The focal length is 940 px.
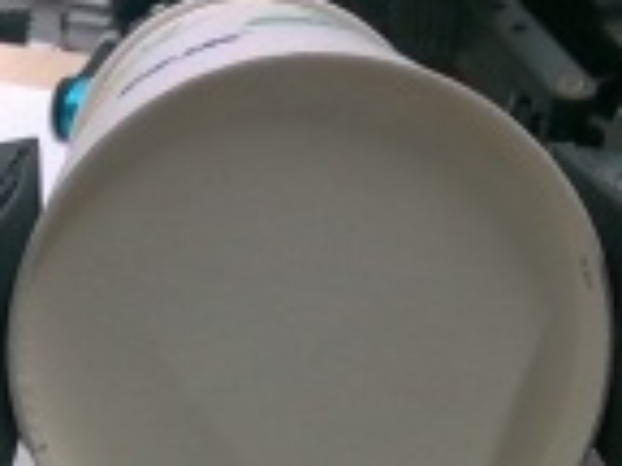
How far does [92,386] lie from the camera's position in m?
0.084

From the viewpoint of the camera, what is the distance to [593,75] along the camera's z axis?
207 mm

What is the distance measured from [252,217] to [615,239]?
0.037m

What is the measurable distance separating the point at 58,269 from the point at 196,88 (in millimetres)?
20

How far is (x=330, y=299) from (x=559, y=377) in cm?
2.3

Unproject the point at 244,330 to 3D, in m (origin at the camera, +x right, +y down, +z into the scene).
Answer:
(-0.006, 0.009, 0.085)

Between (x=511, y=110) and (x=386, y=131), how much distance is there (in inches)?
4.64

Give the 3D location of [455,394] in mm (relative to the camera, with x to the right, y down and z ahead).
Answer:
(13, 15, 89)

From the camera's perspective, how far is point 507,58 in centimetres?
20.1

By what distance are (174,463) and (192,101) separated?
3.3cm

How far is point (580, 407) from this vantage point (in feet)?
0.296

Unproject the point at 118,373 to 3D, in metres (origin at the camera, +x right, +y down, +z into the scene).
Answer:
(-0.018, 0.013, 0.084)

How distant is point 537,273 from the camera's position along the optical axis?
88mm

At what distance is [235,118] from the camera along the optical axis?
8.2 centimetres

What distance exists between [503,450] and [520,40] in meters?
0.131

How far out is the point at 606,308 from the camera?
89mm

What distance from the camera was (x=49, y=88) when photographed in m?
0.521

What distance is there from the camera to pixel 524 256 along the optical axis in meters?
0.087
